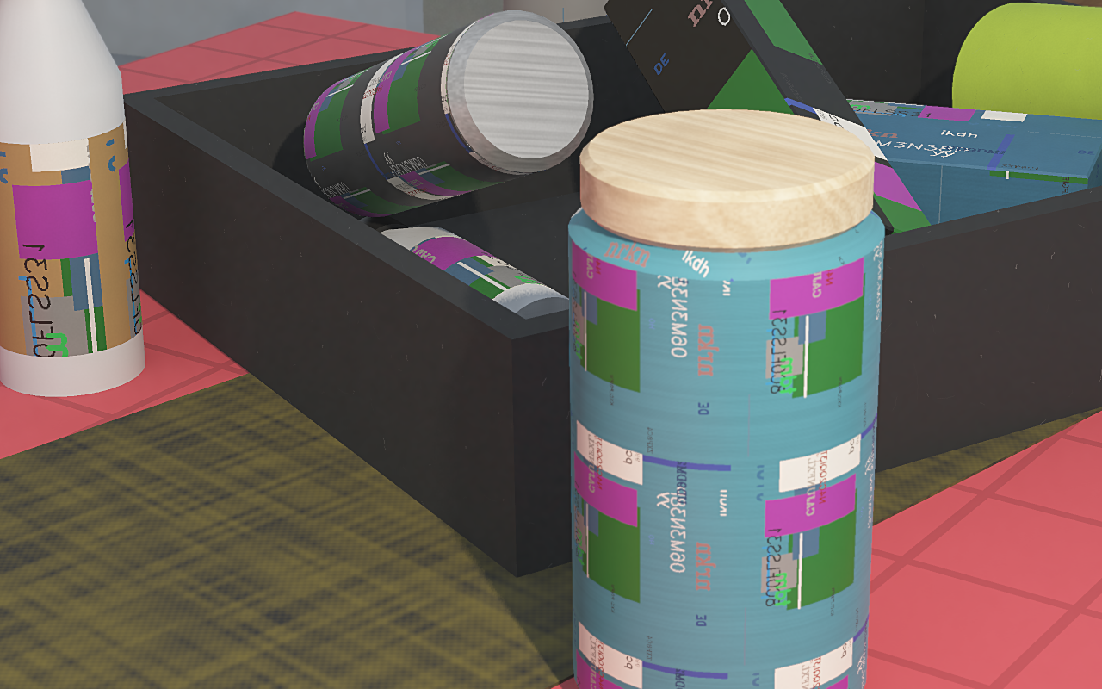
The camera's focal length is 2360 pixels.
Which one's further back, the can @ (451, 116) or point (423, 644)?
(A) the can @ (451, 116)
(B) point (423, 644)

(A)

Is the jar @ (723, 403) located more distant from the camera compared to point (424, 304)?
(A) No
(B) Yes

(A)

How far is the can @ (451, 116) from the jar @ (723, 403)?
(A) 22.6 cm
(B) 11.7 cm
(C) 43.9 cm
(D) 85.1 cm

(A)

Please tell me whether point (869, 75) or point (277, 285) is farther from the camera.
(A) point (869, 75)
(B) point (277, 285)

(A)

